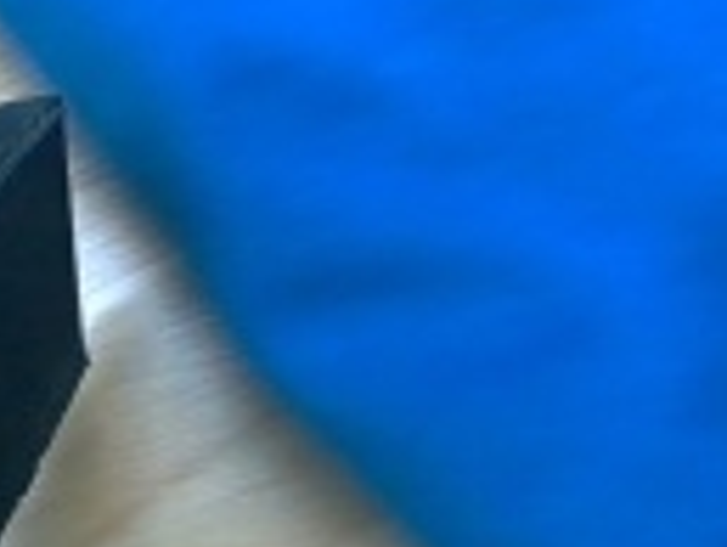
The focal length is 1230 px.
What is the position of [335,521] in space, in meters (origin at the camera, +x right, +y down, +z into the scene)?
(-0.002, 0.020, 0.106)

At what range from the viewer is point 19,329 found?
0.084m

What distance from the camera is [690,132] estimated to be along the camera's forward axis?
10.3 cm

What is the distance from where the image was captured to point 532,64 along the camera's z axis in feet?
0.343

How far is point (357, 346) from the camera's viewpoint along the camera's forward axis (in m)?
0.097

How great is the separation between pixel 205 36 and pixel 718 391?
5.1cm

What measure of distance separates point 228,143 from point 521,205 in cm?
2.5

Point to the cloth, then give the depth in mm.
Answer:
(634, 2), 108 mm

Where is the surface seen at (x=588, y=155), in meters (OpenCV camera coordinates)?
(0.019, -0.010, 0.102)

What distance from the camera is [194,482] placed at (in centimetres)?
10.9

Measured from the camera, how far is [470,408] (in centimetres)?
9.5

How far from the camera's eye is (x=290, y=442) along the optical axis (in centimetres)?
10.8

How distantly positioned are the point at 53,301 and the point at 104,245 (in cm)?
1.9

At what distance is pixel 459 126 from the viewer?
102mm
